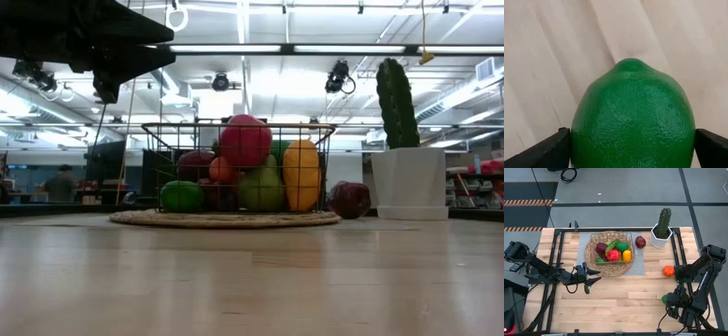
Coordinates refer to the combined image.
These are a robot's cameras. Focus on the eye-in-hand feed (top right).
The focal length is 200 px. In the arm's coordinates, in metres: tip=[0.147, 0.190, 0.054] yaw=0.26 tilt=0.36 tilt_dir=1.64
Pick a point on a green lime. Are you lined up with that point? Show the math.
Green lime: at (632, 137)
Spot straight below the gripper: (636, 136)
Gap right in the picture ≈ -0.005 m
Gap up in the picture ≈ 0.003 m
Picture right, in the arm's axes = (cos(yaw), sin(yaw)) = (cos(0.26), sin(0.26)) = (0.966, 0.257)
Picture up, in the arm's axes = (-sin(yaw), cos(yaw)) = (-0.257, 0.966)
Move = gap right * picture right + gap up * picture up = -0.005 * (0.966, 0.257) + 0.003 * (-0.257, 0.966) = (-0.006, 0.002) m
Target = tip + move = (0.147, 0.190) + (-0.006, 0.002) = (0.141, 0.192) m
Length of the move = sqrt((-0.006)^2 + 0.002^2) = 0.006 m
Lined up (within 0.02 m)? 0.006 < 0.02, so yes
